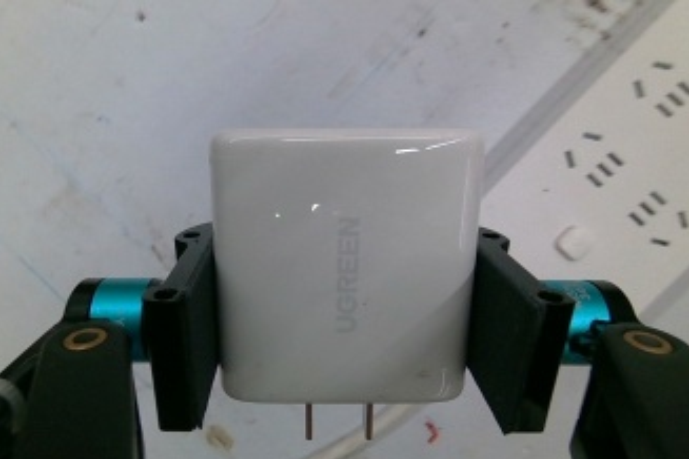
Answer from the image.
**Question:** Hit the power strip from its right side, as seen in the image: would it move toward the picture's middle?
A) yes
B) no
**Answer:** A)

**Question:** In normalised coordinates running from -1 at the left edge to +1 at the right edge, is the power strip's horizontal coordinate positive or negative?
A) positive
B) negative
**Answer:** A)

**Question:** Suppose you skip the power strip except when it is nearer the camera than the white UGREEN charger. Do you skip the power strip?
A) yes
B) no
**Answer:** A)

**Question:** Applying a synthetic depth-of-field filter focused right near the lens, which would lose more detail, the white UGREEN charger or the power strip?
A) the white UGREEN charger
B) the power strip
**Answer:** B)

